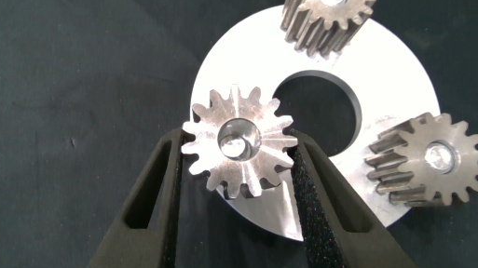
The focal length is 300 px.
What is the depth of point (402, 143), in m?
0.141
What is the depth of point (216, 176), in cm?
10.2
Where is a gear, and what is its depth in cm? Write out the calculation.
Pixel: (326, 12)
Edge pixels: (282, 19), (366, 19)
Span in pixels = 366 − 282 = 84 px
Real span ≈ 4.4 cm
Distance from the camera = focal length × real span / span in pixels = 300 × 4.4 / 84 = 15.7 cm
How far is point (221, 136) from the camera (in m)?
0.111
